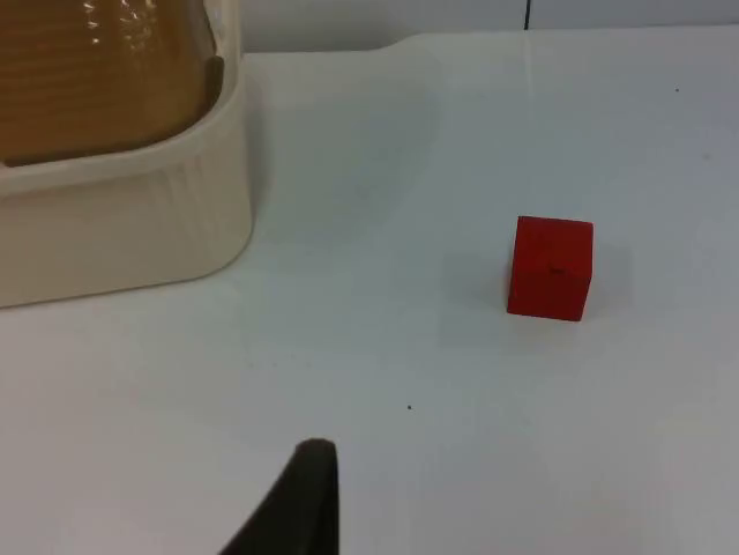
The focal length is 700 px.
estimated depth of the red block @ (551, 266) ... 44.1 cm
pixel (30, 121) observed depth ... 41.0 cm
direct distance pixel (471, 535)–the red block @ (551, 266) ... 17.0 cm
